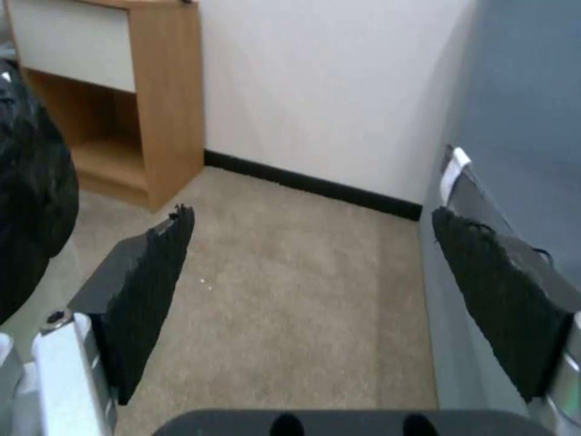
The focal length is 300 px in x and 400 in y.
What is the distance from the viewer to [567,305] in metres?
0.07

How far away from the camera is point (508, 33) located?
675 mm

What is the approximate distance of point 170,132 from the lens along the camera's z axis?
3.076 ft

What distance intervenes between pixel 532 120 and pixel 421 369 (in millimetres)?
516

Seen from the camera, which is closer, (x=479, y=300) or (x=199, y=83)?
(x=479, y=300)

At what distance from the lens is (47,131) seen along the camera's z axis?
35.9 cm

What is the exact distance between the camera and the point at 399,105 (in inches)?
36.99

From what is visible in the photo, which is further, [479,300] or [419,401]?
[419,401]

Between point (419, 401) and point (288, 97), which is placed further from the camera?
point (288, 97)

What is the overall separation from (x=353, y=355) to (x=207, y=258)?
0.42 metres

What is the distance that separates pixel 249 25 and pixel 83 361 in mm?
1037

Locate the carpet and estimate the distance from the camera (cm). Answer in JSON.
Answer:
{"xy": [321, 273], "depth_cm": 80.9}

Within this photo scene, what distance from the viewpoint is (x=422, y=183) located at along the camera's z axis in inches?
39.74

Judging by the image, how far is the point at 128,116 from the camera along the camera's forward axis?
1175mm

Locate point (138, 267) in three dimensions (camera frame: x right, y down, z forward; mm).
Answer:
(-45, 11, 86)

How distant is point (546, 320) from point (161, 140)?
0.96 m

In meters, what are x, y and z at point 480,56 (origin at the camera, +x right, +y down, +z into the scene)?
(0.456, -0.292, 0.707)

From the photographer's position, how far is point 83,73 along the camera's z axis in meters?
0.80
